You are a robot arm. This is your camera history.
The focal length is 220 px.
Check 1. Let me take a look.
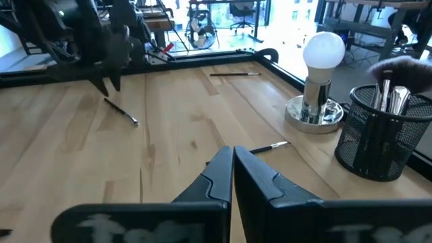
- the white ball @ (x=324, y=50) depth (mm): 319
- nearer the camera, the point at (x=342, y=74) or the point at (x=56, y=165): point at (x=56, y=165)
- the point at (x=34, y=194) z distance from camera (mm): 273
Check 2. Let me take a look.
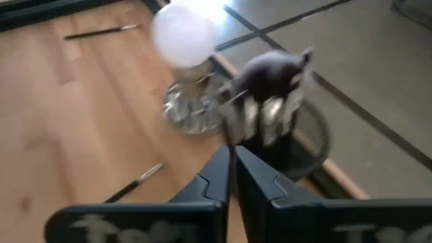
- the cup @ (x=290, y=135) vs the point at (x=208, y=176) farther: cup @ (x=290, y=135)
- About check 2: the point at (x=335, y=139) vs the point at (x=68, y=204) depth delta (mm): 1060
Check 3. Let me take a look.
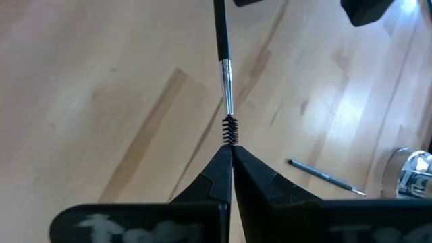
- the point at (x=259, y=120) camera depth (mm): 199
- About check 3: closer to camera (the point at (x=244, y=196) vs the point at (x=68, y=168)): point at (x=244, y=196)
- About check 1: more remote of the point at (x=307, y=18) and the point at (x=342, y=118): point at (x=307, y=18)
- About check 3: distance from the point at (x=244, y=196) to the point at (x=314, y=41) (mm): 203
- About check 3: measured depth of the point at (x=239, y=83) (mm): 187
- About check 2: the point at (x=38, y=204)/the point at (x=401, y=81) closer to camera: point at (x=38, y=204)
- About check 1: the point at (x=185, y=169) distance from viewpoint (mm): 308
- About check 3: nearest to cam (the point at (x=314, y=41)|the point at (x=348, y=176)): point at (x=314, y=41)
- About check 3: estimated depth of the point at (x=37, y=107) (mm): 126
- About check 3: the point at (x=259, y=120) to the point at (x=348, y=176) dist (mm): 150
